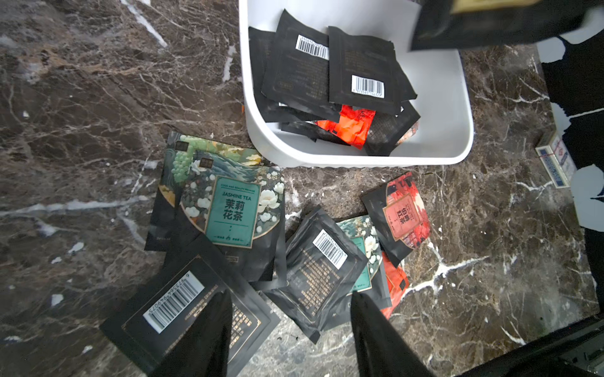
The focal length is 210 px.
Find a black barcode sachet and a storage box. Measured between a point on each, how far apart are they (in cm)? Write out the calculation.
Black barcode sachet: at (324, 241), depth ≈ 20.7 cm
Storage box: at (384, 19), depth ≈ 24.2 cm
Difference in the image plane ≈ 24.1 cm
Depth difference = 24.2 − 20.7 = 3.5 cm
Straight-line distance = √(difference in the image plane² + depth difference²) = √(24.1² + 3.5²) = 24.4 cm
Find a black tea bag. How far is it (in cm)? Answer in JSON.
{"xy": [296, 73], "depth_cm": 19.8}
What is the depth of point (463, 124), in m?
0.229
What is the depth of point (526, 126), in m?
0.409
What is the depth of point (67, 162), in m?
0.150
